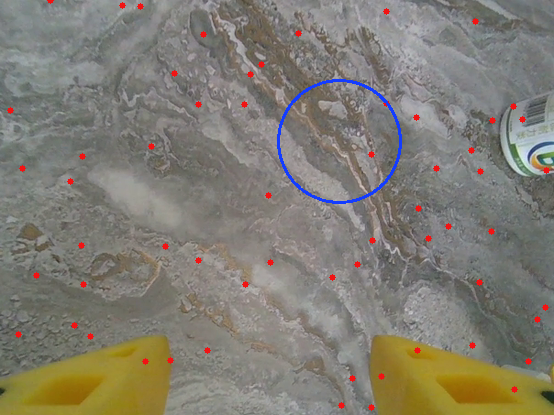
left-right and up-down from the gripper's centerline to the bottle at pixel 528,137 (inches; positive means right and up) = (6.1, 1.0)
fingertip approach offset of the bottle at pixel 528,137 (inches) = 5.8
